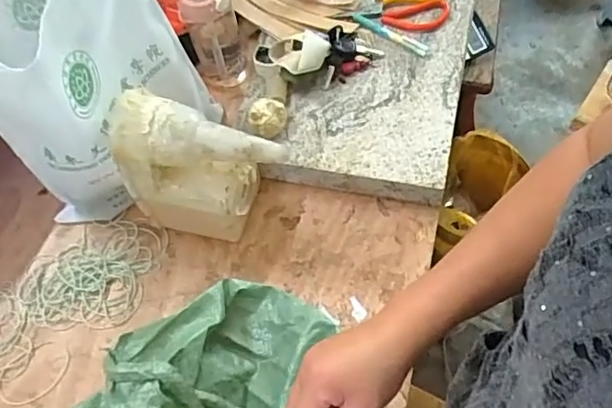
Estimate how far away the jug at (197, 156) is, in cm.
65.6
